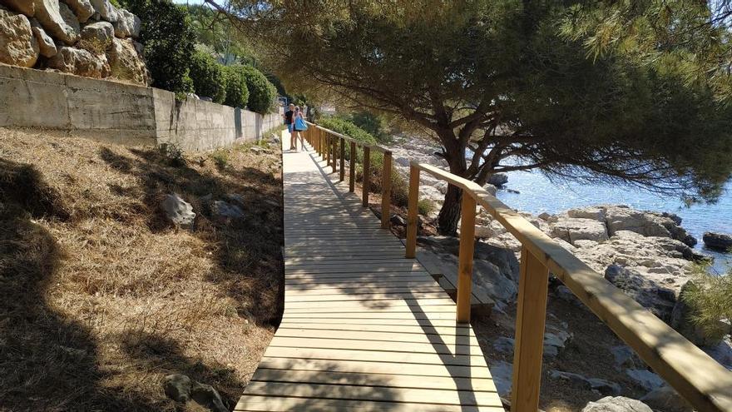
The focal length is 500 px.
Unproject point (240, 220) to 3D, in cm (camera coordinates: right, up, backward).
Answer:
(-160, -19, -642)

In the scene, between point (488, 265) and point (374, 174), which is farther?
point (374, 174)

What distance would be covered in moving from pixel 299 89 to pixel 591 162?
5.85m

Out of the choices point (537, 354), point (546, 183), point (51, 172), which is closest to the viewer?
point (537, 354)

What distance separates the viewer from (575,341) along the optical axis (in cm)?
659

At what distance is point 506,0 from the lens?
7996mm

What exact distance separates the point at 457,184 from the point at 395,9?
11.0 feet

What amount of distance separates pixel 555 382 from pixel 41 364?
4.22 m

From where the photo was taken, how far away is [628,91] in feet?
23.9

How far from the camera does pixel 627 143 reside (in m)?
8.47

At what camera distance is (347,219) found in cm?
693

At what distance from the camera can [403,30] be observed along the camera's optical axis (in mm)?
7910

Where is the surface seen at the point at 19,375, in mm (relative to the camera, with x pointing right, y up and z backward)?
(-1620, -794, -2344)

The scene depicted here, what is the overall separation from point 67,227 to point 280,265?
2.09 meters

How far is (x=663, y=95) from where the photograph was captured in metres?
7.71

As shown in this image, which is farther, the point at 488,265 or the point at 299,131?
the point at 299,131

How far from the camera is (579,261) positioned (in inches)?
73.0

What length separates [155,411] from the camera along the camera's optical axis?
7.75 ft

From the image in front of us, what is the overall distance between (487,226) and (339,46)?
8.63m

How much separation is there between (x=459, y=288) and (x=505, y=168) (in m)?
7.20

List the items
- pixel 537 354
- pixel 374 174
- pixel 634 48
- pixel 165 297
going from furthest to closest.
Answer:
pixel 374 174
pixel 634 48
pixel 165 297
pixel 537 354

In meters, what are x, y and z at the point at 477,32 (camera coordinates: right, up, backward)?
(1.81, 2.80, -8.12)

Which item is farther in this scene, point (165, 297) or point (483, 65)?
point (483, 65)
